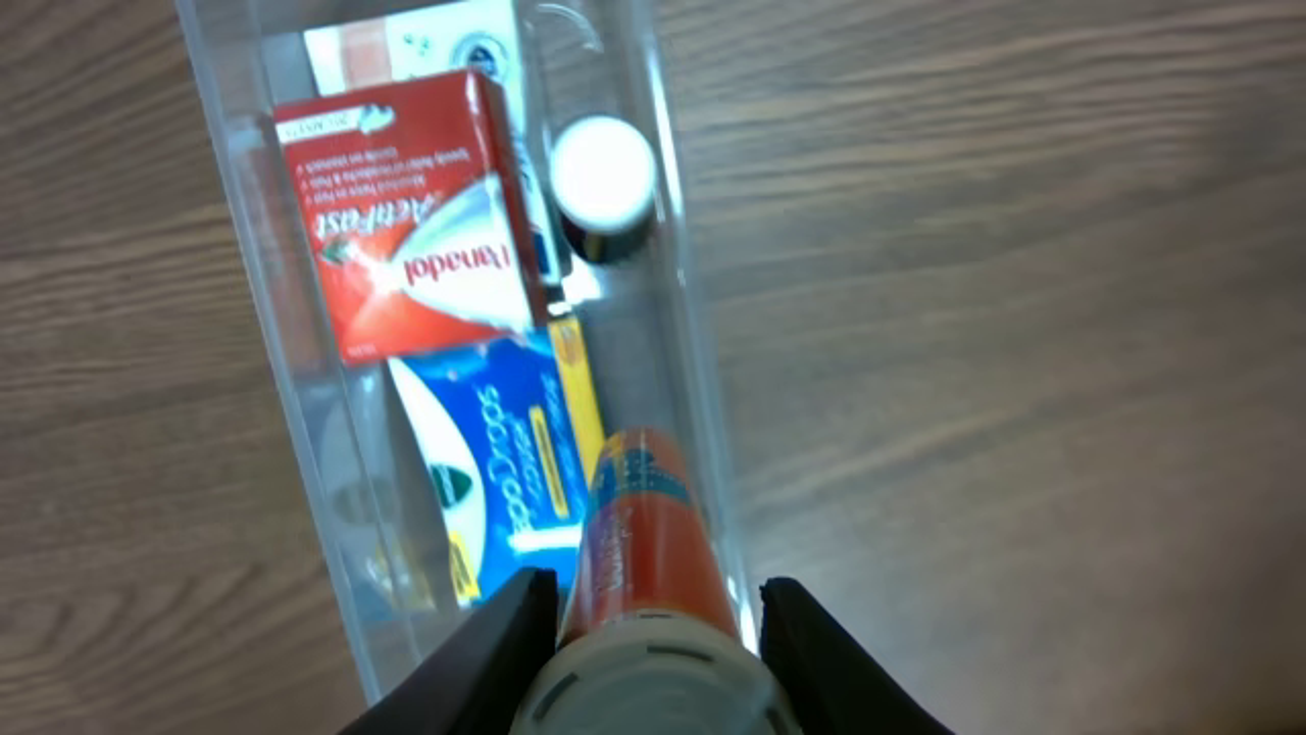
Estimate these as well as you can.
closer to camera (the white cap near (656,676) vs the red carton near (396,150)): The white cap
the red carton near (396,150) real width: 7 centimetres
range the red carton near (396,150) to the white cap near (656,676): 20 centimetres
